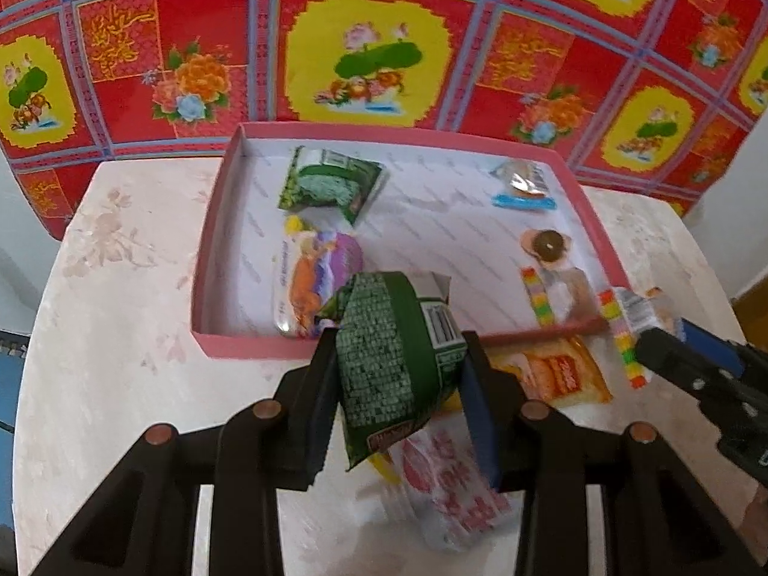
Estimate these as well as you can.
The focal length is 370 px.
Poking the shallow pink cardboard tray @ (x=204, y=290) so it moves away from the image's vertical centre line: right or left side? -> right
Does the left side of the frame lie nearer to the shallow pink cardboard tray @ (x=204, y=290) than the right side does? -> yes
